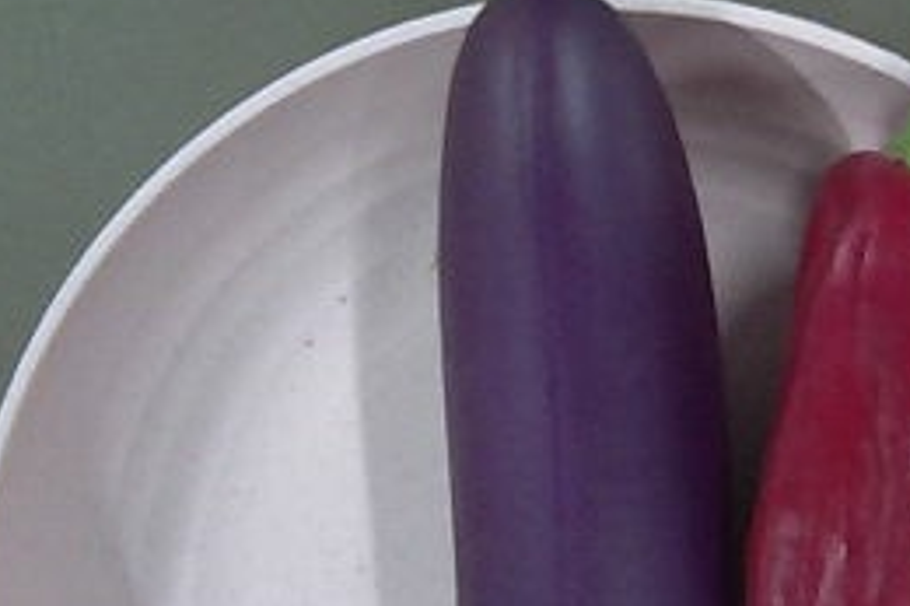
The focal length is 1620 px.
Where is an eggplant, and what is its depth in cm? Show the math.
Pixel: (579, 288)
Edges: (458, 557), (727, 545)
Size in pixels = √((727 - 458)² + (557 - 545)²) = 269 px
True size ≈ 3.8 cm
Depth = focal length × true size / size in pixels = 1620 × 3.8 / 269 = 22.9 cm
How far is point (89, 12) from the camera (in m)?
0.276
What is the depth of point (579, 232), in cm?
21.5
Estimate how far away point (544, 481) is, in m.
0.217
